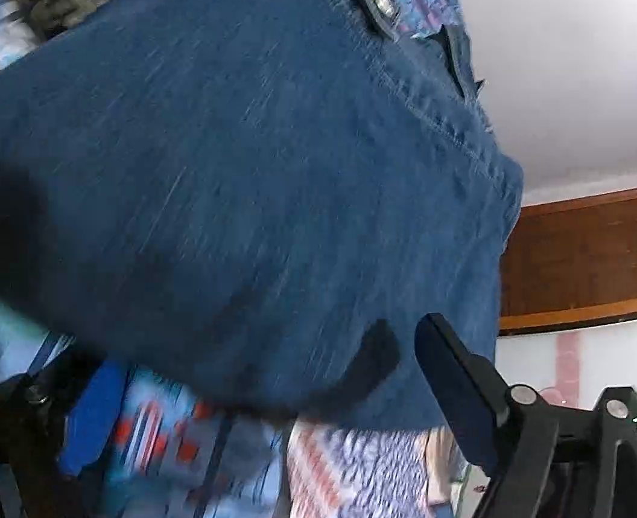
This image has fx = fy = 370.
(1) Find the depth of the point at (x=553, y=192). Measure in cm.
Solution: 210.3 centimetres
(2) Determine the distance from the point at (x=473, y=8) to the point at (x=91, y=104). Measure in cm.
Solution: 162.3 centimetres
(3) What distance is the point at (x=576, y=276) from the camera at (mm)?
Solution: 1765 millimetres
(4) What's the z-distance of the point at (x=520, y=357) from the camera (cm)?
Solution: 126.1 centimetres
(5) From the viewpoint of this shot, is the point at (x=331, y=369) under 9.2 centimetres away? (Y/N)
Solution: N
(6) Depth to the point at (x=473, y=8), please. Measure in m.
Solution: 1.164 metres
